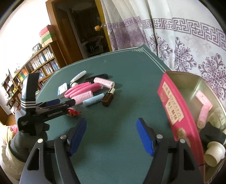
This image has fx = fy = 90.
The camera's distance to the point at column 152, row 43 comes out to 0.37 metres.
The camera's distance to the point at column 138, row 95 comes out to 0.24 metres.
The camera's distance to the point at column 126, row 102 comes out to 0.23 metres.
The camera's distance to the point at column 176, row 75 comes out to 0.18 metres.
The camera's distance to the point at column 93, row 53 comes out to 3.03 metres.
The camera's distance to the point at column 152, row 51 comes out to 0.43 metres.
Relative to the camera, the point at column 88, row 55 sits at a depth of 3.01 metres.
